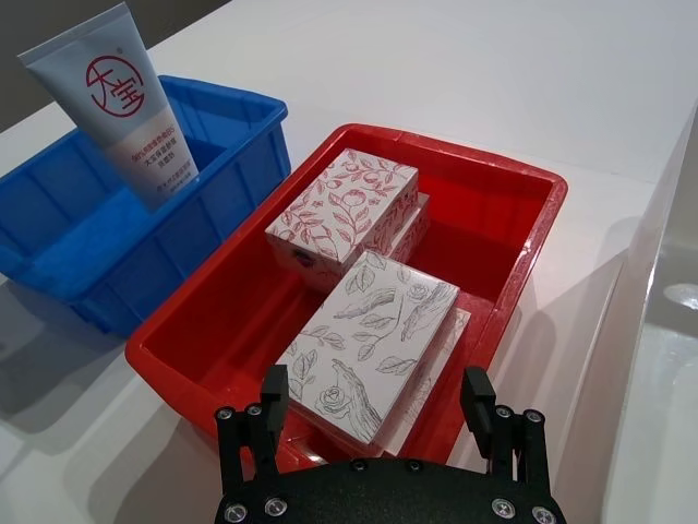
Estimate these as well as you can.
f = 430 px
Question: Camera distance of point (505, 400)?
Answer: 29.5 cm

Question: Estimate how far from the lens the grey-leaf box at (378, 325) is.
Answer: 24.7 cm

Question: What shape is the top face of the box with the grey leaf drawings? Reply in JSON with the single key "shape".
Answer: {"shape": "rectangle"}

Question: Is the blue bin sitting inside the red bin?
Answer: No, the blue bin is beside the red one.

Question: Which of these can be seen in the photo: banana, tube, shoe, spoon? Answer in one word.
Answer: Tube

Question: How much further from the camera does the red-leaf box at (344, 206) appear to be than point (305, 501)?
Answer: 19.9 cm

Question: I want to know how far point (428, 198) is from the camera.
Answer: 35.2 cm

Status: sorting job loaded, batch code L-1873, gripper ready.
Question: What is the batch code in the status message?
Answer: The batch code is L-1873.

